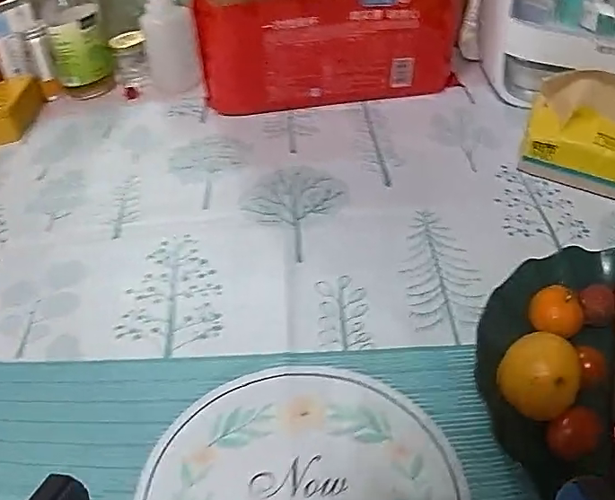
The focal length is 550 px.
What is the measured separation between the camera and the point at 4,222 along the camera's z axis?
0.509m

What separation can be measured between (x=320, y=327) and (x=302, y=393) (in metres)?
0.056

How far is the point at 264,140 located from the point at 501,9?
294 millimetres

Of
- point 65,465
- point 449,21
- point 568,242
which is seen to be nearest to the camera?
point 65,465

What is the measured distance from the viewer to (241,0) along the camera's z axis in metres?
0.498

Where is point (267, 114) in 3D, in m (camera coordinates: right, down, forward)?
(-0.045, -0.154, 0.611)

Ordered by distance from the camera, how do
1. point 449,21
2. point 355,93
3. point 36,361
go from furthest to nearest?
point 355,93
point 449,21
point 36,361

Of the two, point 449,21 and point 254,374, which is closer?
point 254,374

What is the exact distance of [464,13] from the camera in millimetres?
707

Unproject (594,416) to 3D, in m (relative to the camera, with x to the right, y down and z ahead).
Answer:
(0.178, 0.098, 0.297)

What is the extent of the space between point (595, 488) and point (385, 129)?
1.690 feet

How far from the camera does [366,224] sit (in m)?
0.470

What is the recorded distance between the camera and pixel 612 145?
46.5 centimetres

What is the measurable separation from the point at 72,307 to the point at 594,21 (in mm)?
596

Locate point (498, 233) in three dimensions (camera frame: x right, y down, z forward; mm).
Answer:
(164, -17, 458)

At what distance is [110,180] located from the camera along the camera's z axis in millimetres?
540

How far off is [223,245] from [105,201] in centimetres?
14.5

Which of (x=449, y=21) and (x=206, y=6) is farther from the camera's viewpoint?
(x=449, y=21)

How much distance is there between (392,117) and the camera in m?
0.597

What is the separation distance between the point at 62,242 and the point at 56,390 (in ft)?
0.533

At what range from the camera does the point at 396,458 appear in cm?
31.9

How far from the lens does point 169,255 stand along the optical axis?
0.457 meters

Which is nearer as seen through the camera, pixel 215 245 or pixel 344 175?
pixel 215 245
